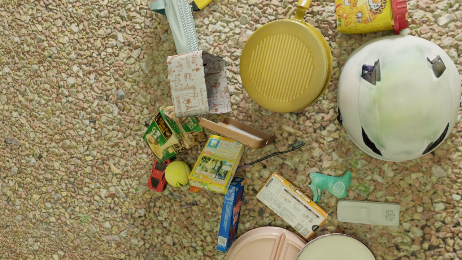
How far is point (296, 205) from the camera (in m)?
0.748
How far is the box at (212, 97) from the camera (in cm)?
71.9
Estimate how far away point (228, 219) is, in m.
0.768
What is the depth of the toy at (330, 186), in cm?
73.9
